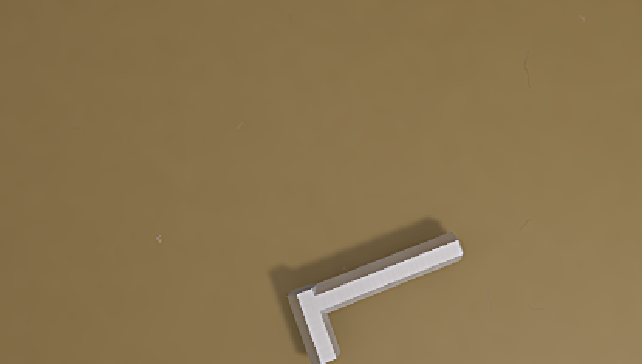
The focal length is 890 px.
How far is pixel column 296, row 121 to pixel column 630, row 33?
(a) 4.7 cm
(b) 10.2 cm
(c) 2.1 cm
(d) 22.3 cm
(b) 10.2 cm
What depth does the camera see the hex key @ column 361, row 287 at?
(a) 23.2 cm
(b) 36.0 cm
(a) 23.2 cm
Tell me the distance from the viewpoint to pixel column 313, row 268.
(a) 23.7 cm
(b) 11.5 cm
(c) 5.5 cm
(a) 23.7 cm
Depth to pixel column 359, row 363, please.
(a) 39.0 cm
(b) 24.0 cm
(b) 24.0 cm
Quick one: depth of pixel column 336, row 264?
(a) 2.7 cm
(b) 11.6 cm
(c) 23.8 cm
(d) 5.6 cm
(c) 23.8 cm
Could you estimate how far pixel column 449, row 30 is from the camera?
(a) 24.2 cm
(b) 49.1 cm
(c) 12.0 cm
(a) 24.2 cm
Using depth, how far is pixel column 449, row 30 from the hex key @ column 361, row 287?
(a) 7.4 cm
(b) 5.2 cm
(a) 7.4 cm
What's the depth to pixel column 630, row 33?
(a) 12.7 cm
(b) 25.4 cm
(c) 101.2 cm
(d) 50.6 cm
(b) 25.4 cm
